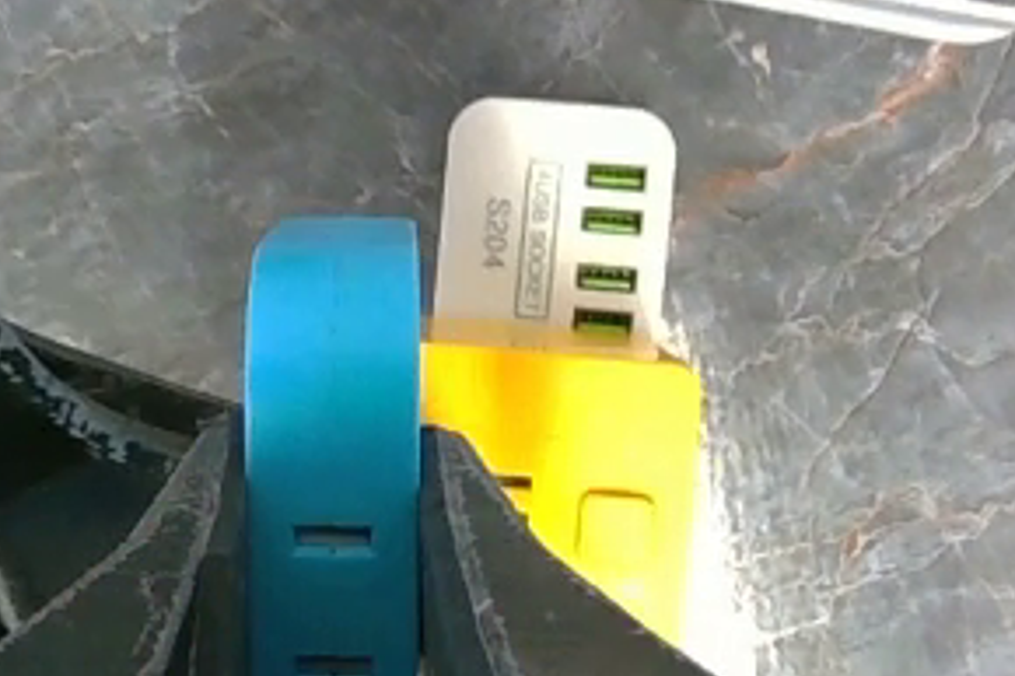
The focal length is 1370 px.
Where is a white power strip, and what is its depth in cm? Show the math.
Position in the image: (554, 190)
Opposite edges: (441, 215), (671, 235)
Apparent span = sqrt((671 - 441)**2 + (235 - 215)**2) = 231 px
Real span ~ 5.0 cm
Distance = focal length * real span / apparent span = 1370 * 5.0 / 231 = 29.7 cm
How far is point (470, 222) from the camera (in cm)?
29.6
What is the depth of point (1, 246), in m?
0.34
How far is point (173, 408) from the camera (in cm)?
23.5
